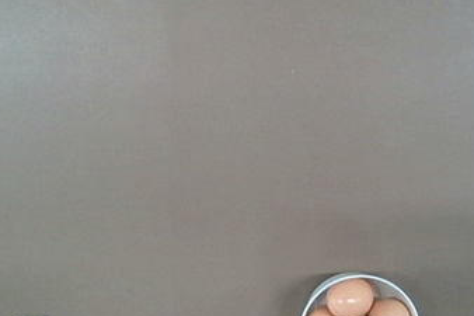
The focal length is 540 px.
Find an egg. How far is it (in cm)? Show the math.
Pixel: (351, 297)
Edges: (327, 299), (373, 299)
Size in the image = 373 − 327 = 46 px
True size ≈ 4.5 cm
Distance from the camera = focal length × true size ÷ size in the image = 540 × 4.5 ÷ 46 = 52.8 cm
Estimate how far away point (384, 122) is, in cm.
55.3
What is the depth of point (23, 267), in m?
0.564
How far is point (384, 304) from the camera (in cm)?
53.2
